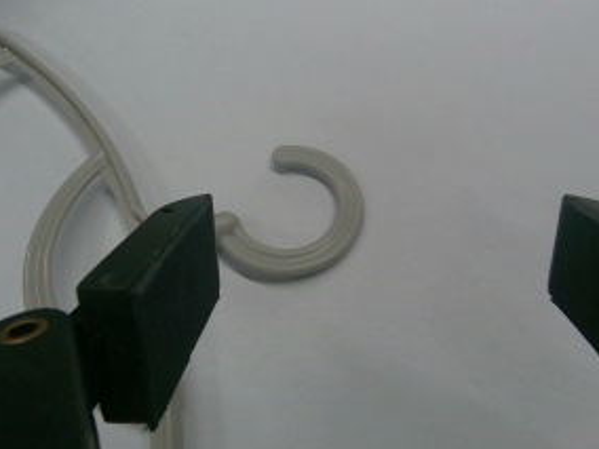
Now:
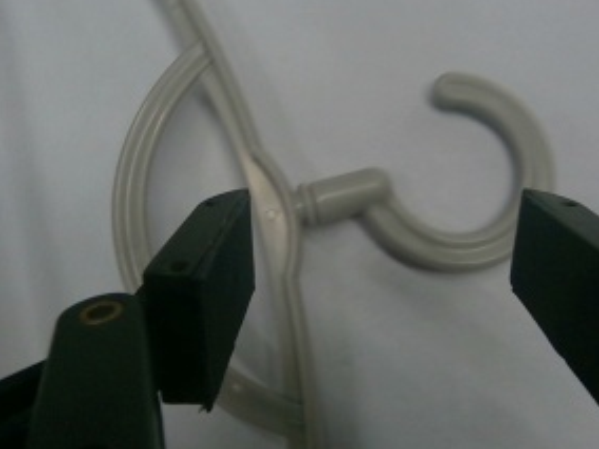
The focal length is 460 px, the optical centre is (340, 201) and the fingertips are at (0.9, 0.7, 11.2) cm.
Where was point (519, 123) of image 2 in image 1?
[337, 173]
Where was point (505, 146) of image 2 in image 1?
[329, 191]
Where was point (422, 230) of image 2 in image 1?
[265, 250]
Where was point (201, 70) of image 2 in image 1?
[101, 167]
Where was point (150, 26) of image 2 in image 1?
[68, 146]
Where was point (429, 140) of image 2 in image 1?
[270, 192]
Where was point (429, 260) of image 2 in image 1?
[270, 271]
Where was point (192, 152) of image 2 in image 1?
[97, 227]
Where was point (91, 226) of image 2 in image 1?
[9, 294]
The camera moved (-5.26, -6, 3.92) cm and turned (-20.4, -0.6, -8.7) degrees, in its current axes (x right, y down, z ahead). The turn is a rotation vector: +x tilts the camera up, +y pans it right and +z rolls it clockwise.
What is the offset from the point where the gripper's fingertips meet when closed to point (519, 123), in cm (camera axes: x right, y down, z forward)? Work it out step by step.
Same point in image 1: (337, 173)
Lens distortion: small
With the camera's turn undone = (337, 173) rotated by (20.4, 0.6, 8.7) degrees = (360, -2)
Disparity in x = 360 - 519 = -159 px
Pixels from centre = 360 - 340 = 20 px
Depth = (focal length · move right - pixels from centre · move ahead) / disparity = (460 · (-5.26) - 20 · 3.92) / (-159) = (-2419.6 - 78.4) / (-159) = -2498 / (-159) = 15.7 cm
Right of the camera = (x - centre x) · depth / focal length = (519 - 340) · 15.7 / 460 = 6.1 cm
Down from the camera = (y - centre y) · depth / focal length = (123 - 201) · 15.7 / 460 = -2.7 cm
Offset = (right, down, depth) - fingertips = (6.1, -2.7, 15.7) - (0.9, 0.7, 11.2) = (5.2, -3.4, 4.5) cm
If I closed now, would that point be between the fingertips? no
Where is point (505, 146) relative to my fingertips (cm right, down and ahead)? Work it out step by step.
Same point in image 1: (329, 191)
Lens distortion: small
With the camera's turn undone = (329, 191) rotated by (20.4, 0.6, 8.7) degrees = (348, 18)
Disparity in x = 348 - 505 = -157 px
Pixels from centre = 348 - 340 = 8 px
Depth = (focal length · move right - pixels from centre · move ahead) / disparity = (460 · (-5.26) - 8 · 3.92) / (-157) = (-2419.6 - 31.36) / (-157) = -2450.96 / (-157) = 15.6 cm
Right of the camera = (x - centre x) · depth / focal length = (505 - 340) · 15.6 / 460 = 5.6 cm
Down from the camera = (y - centre y) · depth / focal length = (146 - 201) · 15.6 / 460 = -1.9 cm
Offset = (right, down, depth) - fingertips = (5.6, -1.9, 15.6) - (0.9, 0.7, 11.2) = (4.7, -2.6, 4.4) cm
If I closed now, would that point be between the fingertips? no
